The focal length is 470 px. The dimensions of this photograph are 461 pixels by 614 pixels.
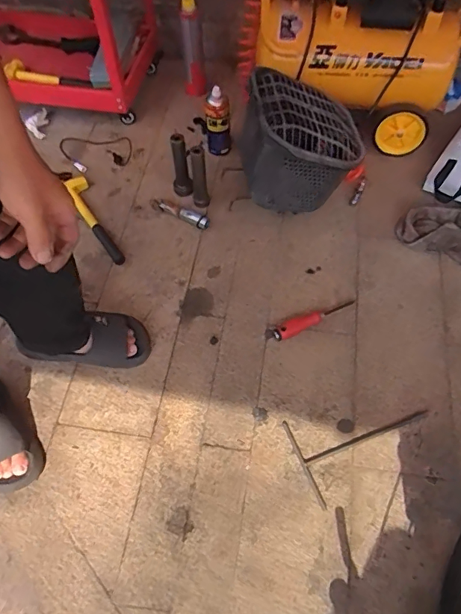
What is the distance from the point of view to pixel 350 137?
1.128m

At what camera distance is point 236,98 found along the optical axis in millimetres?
1458

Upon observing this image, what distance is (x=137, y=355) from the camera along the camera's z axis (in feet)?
3.249

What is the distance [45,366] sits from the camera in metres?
1.001

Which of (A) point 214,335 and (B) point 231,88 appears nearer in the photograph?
(A) point 214,335

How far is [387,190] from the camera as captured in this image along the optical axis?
1293 millimetres

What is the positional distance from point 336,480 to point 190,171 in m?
0.842

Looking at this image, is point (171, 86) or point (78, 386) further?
point (171, 86)

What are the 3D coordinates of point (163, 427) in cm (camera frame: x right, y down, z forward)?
(-13.5, 24.3, 93.0)

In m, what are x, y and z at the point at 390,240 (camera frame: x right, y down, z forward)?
(0.407, -0.168, 1.212)

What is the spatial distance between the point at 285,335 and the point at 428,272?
415mm

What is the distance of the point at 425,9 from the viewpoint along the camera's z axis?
1.152 meters

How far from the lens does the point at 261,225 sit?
120.0 cm

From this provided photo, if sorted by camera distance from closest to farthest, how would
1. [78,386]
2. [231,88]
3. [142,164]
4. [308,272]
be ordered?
[78,386] < [308,272] < [142,164] < [231,88]

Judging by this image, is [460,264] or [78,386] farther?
[460,264]

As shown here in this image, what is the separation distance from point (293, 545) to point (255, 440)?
0.205 metres

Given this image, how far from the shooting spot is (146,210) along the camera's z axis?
4.033 ft

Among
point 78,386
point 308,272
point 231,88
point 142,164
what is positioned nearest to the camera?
point 78,386

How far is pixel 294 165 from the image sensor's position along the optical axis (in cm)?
109.7

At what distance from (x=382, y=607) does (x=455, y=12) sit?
130.4 centimetres

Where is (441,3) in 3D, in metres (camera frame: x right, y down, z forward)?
(0.497, -0.710, 1.160)

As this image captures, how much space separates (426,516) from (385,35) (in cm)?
110.0

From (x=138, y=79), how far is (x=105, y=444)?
42.70 inches
